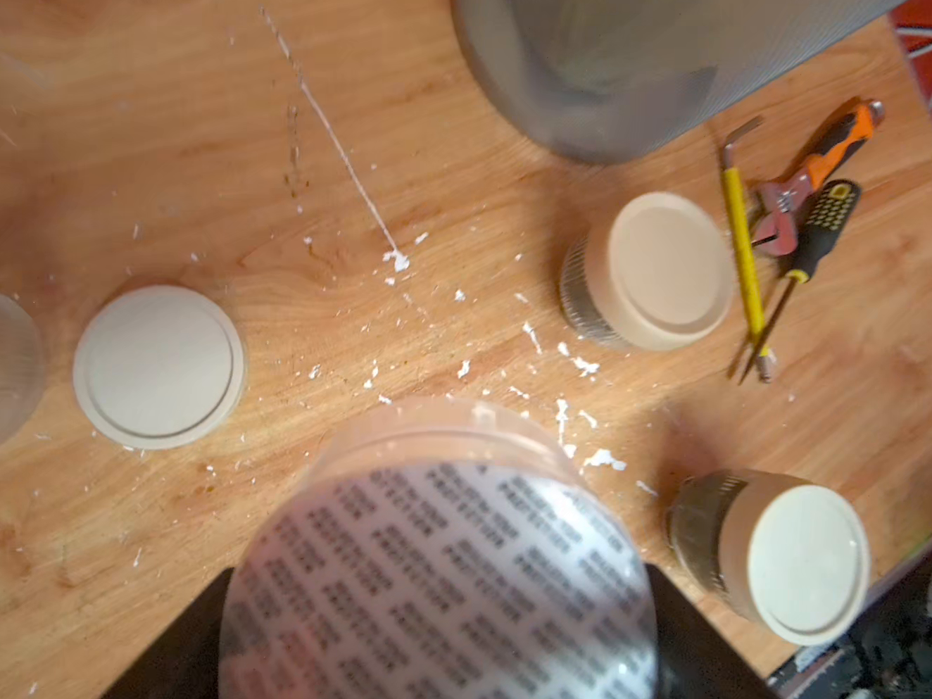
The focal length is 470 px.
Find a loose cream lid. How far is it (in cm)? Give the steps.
Position in the image: (158, 367)
Opposite edges: (109, 303), (207, 433)
Size in pixels = √((207 − 109)² + (433 − 303)²) = 163 px
Physical size ≈ 8.0 cm
Distance from the camera = focal length × physical size / size in pixels = 470 × 8.0 / 163 = 23.1 cm
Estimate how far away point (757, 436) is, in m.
0.36
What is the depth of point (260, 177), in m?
0.29
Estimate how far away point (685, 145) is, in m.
0.38
